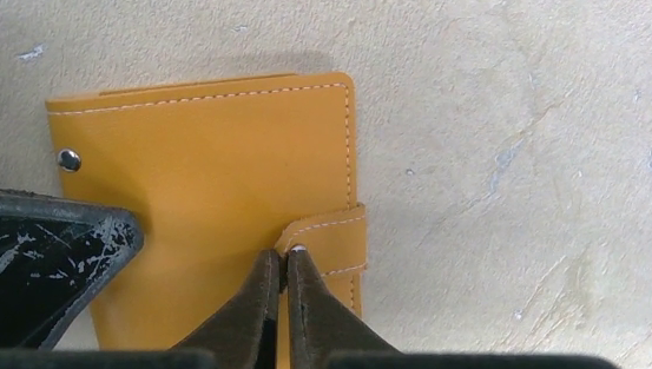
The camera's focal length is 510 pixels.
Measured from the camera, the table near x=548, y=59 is 18.0 cm away.
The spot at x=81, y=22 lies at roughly 13.2 cm from the camera.
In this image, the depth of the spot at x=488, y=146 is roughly 18.1 cm.
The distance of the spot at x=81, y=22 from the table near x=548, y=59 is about 14.7 cm.
